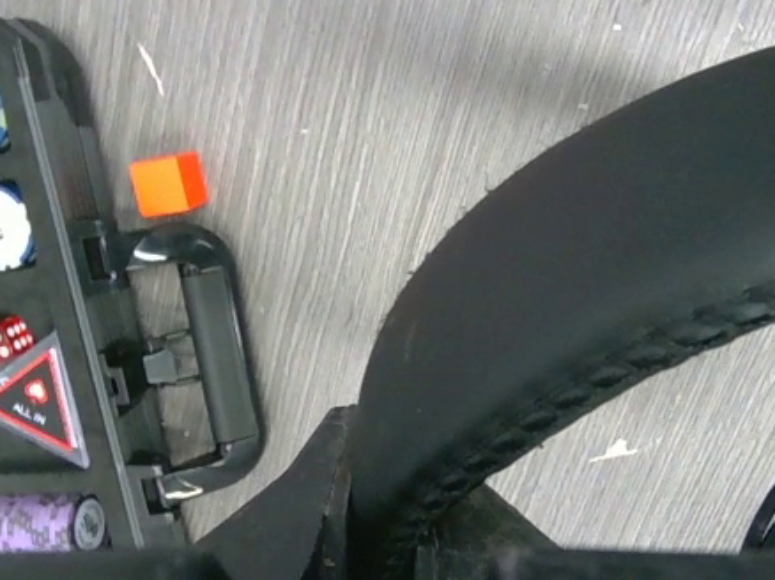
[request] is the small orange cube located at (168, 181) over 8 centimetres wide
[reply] Nope
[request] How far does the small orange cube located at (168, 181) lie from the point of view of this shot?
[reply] 35.5 centimetres
